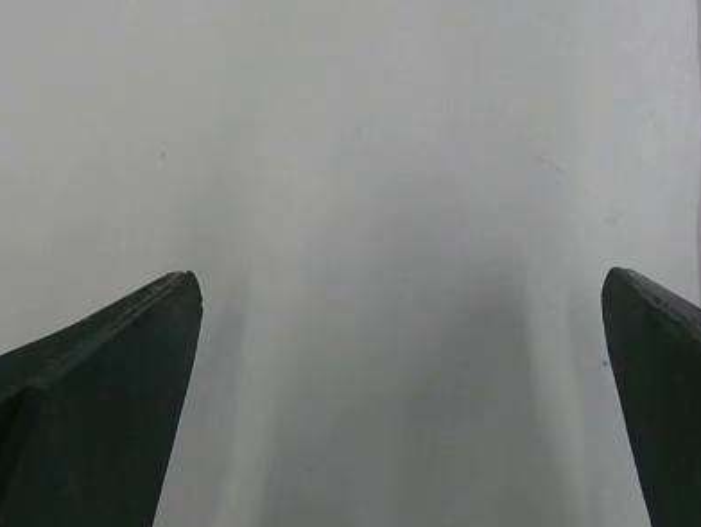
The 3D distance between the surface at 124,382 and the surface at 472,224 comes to 111 millimeters.
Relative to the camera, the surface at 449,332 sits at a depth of 186 millimeters.
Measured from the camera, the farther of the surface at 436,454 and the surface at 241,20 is the surface at 241,20.
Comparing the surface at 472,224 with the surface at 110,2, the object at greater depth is the surface at 110,2.
